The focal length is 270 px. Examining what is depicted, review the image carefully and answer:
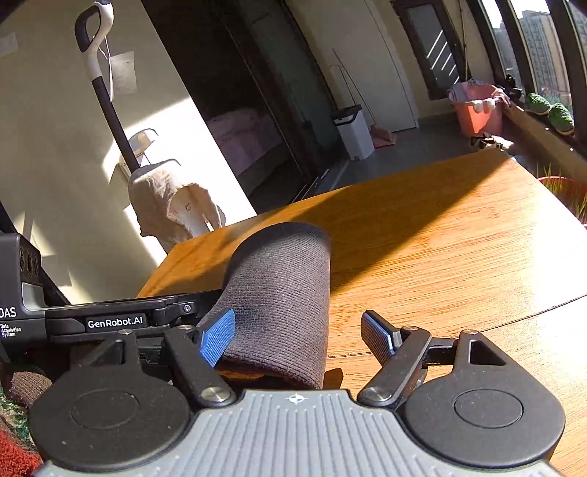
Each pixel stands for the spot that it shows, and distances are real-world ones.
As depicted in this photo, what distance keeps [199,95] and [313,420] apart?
1955 millimetres

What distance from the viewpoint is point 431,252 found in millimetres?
213

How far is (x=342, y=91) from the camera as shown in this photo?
2122 millimetres

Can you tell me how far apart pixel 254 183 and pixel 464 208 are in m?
2.002

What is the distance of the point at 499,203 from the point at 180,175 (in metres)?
0.535

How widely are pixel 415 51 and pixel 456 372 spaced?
255.7 cm

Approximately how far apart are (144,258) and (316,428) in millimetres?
831

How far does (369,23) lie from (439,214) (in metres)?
2.374

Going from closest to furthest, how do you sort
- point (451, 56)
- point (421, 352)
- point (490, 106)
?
1. point (421, 352)
2. point (490, 106)
3. point (451, 56)

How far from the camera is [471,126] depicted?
142.3 centimetres

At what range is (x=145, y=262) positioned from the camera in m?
0.739

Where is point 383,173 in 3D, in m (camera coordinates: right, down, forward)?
(0.564, -0.487, 1.671)

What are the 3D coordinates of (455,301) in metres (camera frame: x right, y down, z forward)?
(0.110, 0.037, 0.165)

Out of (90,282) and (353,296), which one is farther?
(90,282)

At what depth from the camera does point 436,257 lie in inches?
8.08

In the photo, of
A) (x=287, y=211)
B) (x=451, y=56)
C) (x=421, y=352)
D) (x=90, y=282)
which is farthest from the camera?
(x=451, y=56)

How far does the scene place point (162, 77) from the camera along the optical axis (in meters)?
0.771

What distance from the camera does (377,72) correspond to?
191.8cm

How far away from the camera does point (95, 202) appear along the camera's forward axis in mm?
606

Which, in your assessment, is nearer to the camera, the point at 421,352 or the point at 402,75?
the point at 421,352

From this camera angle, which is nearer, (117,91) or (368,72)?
(117,91)

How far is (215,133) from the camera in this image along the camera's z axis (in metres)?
1.762

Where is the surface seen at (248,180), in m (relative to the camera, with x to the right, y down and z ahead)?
(-0.377, -0.523, 2.050)
